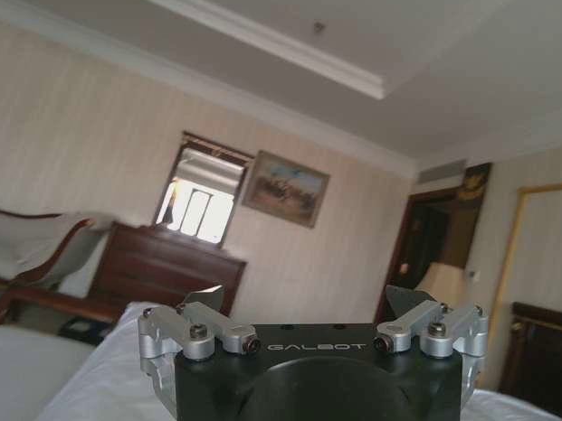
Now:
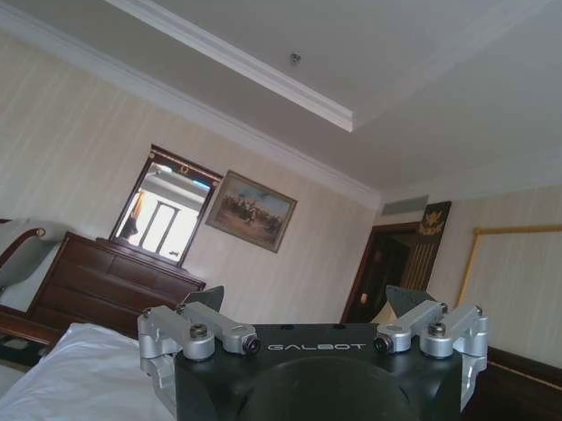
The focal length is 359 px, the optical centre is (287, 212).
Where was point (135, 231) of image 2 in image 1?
[174, 217]
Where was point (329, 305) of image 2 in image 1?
[368, 280]
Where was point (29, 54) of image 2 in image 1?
[61, 54]
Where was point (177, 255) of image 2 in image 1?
[216, 237]
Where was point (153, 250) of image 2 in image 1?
[192, 234]
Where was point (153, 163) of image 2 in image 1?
[186, 150]
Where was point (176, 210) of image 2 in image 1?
[210, 195]
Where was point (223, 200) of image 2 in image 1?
[257, 180]
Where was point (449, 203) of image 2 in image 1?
[490, 164]
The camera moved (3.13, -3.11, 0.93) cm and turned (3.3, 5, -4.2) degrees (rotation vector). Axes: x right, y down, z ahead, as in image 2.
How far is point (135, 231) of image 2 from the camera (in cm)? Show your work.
Match in image 1: (174, 217)
Lens distortion: small
With the camera's turn undone = (174, 217) rotated by (-3.3, -5, 4.2) degrees = (137, 228)
Parallax in y = 228 - 231 = -3 px, too small to triangulate
Depth by eye ≈ 325.2 cm
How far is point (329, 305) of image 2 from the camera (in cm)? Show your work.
Match in image 1: (368, 280)
Lens distortion: small
With the camera's turn undone = (368, 280) rotated by (-3.3, -5, 4.2) degrees = (331, 305)
Parallax in x = 331 - 329 = 2 px, too small to triangulate
Depth by eye ≈ 382.0 cm
